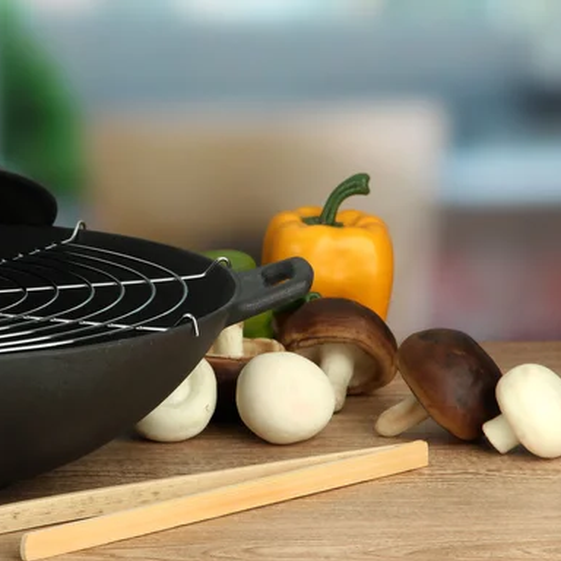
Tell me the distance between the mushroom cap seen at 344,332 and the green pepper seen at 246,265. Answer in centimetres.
13.1 cm

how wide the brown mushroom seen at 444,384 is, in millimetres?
63 mm

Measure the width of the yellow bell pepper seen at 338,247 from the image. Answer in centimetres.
7.8 cm

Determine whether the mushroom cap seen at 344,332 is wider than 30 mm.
Yes

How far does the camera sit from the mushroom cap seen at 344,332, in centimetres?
106.7 cm

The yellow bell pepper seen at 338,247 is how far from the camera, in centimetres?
117.8 cm

